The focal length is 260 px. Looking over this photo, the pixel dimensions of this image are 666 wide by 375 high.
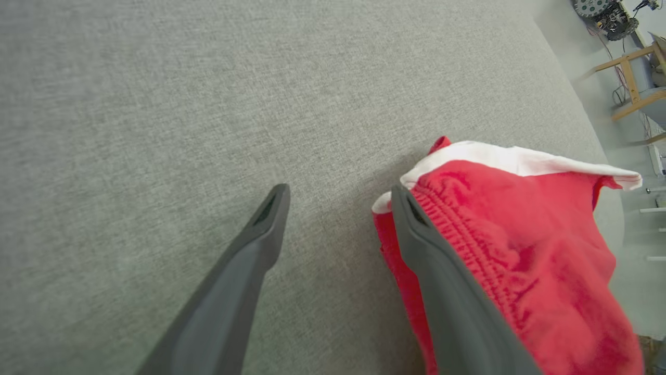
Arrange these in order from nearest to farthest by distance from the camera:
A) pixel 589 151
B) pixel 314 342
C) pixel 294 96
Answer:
pixel 314 342, pixel 294 96, pixel 589 151

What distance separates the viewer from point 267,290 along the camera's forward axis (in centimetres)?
10.8

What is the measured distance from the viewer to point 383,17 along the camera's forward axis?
194 millimetres

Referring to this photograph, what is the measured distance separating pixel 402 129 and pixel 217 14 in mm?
126

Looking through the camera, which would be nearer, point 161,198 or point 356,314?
point 161,198

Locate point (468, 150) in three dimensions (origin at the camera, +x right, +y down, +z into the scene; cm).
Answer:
(8.1, -1.7, 15.1)

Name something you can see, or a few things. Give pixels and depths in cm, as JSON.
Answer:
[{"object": "elastic waistband", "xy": [458, 218], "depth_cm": 11.9}]

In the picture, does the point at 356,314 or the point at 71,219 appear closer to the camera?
the point at 71,219

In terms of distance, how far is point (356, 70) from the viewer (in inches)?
6.44

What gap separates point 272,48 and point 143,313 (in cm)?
13.8

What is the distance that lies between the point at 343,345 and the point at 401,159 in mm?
106

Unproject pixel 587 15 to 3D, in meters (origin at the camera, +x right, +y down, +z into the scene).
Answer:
(1.863, -1.199, 1.735)

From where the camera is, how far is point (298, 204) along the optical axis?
0.12 m

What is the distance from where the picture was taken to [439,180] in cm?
13.0

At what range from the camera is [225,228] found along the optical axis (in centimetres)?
10.7

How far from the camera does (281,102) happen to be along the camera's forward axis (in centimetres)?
13.3

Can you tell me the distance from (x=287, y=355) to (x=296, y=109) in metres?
0.12

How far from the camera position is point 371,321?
12.5cm
